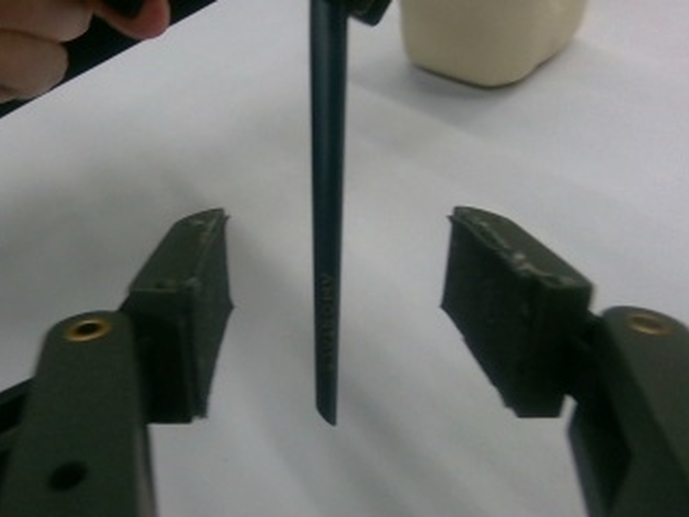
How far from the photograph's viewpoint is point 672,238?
0.19m

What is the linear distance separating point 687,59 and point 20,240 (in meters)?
0.38

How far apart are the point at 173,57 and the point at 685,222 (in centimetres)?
36.4

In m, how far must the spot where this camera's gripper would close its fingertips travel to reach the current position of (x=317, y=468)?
0.07

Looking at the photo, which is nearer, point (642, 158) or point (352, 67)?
point (642, 158)

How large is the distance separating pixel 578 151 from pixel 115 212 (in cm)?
24.3

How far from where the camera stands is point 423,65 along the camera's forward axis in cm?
28.3

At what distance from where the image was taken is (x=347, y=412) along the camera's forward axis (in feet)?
0.54

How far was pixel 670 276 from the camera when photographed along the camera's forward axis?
0.586ft

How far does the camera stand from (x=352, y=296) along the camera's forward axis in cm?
19.5

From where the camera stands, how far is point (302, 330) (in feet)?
0.62

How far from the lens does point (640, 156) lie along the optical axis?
21.9 cm

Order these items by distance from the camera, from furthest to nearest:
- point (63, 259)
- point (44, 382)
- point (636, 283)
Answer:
point (63, 259) > point (636, 283) > point (44, 382)

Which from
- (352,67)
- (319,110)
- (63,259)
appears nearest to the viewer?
(319,110)

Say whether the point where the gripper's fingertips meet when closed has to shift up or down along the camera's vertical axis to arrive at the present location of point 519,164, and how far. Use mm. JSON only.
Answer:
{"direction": "up", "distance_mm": 51}

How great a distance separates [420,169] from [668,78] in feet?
0.44

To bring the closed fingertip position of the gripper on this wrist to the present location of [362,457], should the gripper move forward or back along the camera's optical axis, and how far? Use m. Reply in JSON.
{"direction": "forward", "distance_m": 0.041}

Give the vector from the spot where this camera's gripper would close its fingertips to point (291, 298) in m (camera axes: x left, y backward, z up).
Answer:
(0.022, -0.087, -0.011)

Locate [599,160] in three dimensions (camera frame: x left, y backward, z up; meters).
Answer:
(-0.115, -0.221, 0.044)

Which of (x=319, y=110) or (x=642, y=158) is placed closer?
(x=319, y=110)

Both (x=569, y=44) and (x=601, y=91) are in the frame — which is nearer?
(x=601, y=91)

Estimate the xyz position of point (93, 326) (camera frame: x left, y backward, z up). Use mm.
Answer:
(40, -71, -11)

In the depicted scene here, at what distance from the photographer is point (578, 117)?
0.797 ft

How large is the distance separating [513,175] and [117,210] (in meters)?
0.21

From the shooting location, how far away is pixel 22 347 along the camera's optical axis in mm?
206

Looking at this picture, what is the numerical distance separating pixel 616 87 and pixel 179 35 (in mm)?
341

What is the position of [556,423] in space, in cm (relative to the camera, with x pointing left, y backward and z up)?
(-6.6, -15.2, -5.2)
